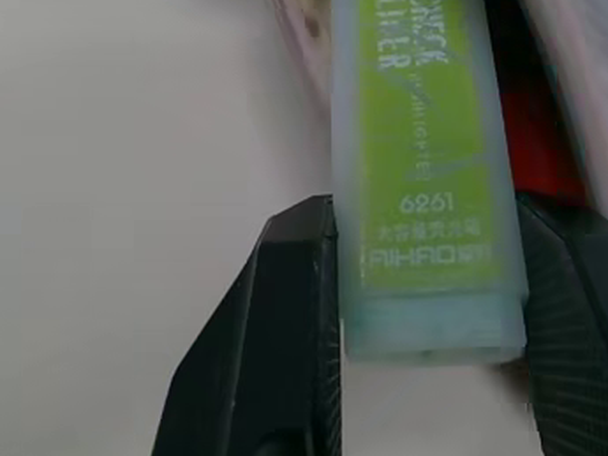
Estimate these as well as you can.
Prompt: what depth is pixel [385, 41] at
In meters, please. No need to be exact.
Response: Roughly 0.10 m.

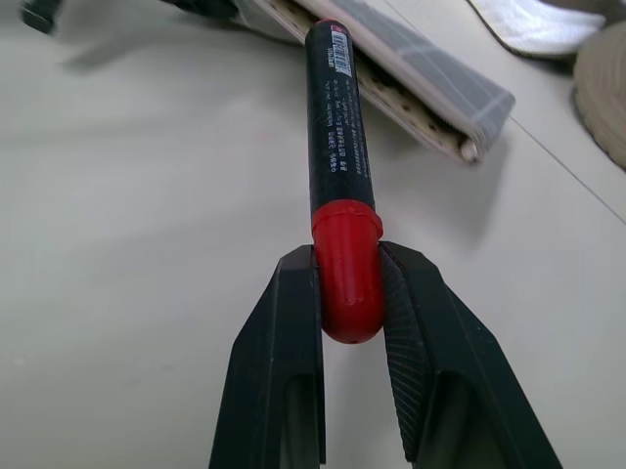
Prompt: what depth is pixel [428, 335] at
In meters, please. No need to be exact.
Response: Roughly 0.06 m.

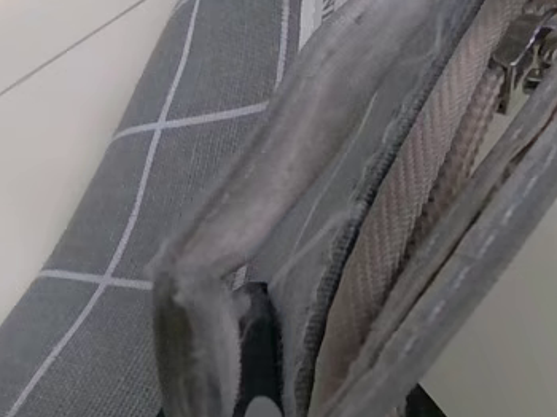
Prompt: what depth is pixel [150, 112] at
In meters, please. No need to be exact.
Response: Roughly 0.16 m.

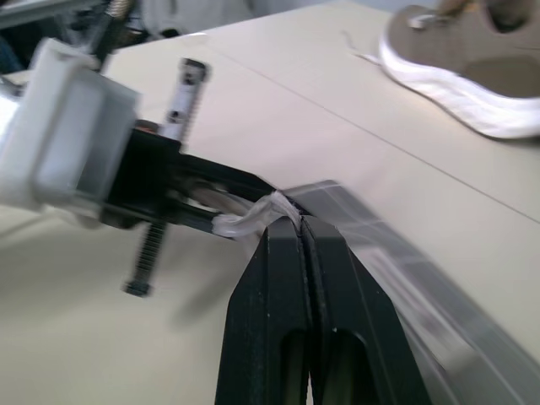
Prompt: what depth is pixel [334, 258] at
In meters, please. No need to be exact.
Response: Roughly 0.07 m.

